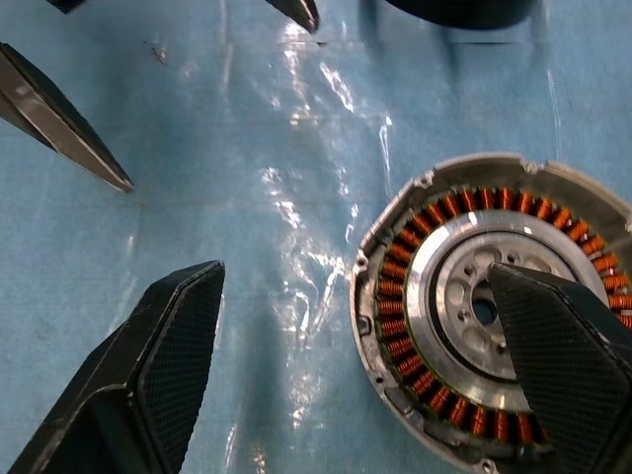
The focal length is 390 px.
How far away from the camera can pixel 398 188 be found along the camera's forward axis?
0.162 meters

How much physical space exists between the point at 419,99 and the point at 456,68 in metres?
0.025

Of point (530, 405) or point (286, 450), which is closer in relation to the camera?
point (530, 405)

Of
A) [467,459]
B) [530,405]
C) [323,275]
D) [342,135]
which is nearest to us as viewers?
[530,405]

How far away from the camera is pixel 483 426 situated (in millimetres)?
109

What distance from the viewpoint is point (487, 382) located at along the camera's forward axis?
0.366 feet

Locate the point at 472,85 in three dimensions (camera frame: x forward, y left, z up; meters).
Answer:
(0.177, -0.074, 0.070)

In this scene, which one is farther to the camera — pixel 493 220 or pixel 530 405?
pixel 493 220

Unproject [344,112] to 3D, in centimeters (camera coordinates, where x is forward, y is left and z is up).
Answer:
(17.5, -1.5, 5.6)

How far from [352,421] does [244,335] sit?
4.9cm

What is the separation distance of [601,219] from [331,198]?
0.093m

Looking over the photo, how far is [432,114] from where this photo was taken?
173 millimetres

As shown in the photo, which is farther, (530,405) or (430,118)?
(430,118)

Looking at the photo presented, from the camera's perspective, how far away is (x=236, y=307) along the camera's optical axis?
148mm

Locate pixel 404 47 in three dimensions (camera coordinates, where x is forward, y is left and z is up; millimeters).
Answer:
(185, -45, 91)

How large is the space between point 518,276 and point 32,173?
0.194 m

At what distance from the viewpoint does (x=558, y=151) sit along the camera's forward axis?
165 millimetres

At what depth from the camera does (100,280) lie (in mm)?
153

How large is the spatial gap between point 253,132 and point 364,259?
0.083 metres

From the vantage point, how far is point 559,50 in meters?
0.182

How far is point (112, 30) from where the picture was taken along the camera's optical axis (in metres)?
0.196

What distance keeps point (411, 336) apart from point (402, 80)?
0.120 m

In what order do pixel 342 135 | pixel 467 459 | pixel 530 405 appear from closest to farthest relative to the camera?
pixel 530 405
pixel 467 459
pixel 342 135
